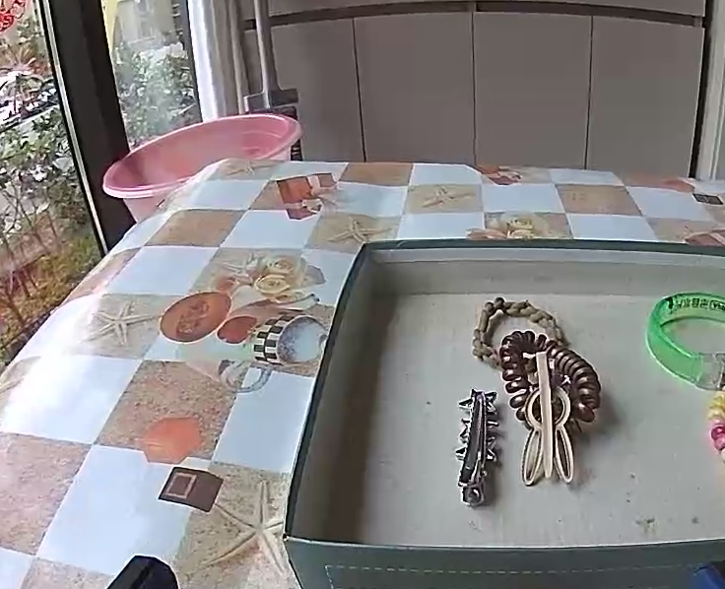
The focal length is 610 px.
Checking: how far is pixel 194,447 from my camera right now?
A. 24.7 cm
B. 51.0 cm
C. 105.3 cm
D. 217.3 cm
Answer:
A
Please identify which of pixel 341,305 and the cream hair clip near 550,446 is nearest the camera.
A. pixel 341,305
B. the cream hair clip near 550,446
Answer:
B
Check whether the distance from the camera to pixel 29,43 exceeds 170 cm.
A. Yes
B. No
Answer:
B
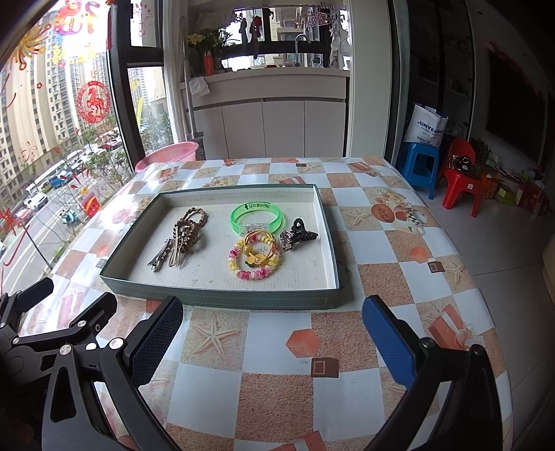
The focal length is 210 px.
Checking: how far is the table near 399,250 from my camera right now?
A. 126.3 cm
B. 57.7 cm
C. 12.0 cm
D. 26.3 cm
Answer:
D
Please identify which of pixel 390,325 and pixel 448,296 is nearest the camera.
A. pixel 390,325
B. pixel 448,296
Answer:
A
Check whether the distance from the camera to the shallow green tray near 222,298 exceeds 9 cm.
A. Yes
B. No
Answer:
A
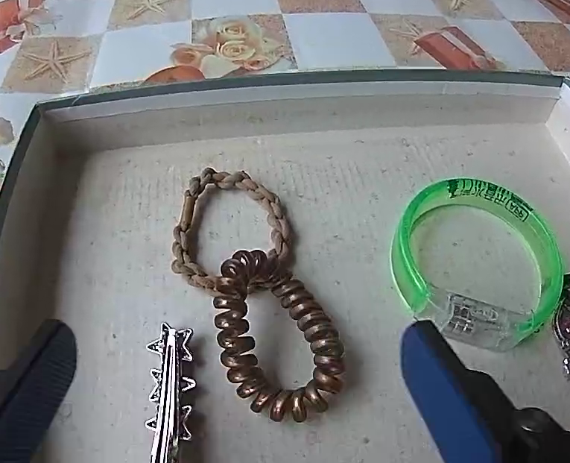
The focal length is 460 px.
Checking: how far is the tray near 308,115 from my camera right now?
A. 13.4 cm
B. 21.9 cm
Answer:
B
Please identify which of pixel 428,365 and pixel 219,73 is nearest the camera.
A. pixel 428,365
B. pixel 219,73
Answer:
A
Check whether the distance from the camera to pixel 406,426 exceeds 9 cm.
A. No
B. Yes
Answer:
B
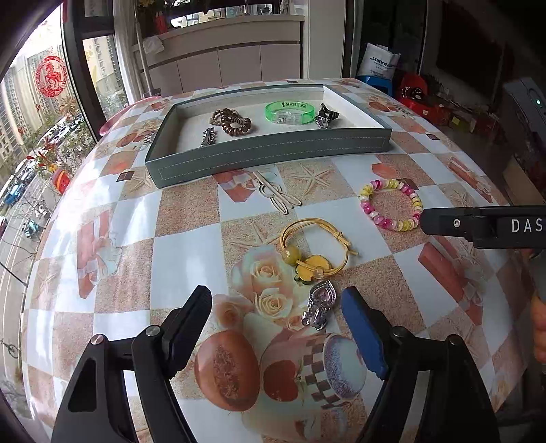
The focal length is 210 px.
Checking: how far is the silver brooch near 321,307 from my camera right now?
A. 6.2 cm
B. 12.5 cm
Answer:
B
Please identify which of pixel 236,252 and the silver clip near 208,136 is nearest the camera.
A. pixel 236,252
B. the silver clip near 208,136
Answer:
A
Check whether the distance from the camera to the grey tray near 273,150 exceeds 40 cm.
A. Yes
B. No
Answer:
B
